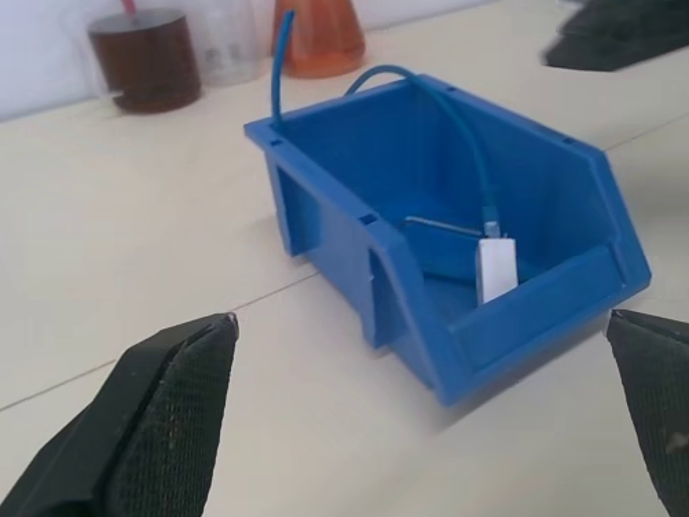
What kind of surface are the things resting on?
A cream-coloured tabletop.
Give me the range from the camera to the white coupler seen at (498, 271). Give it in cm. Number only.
27.4
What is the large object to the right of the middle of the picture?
It is an open blue plastic storage bin.
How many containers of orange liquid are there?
Just one.
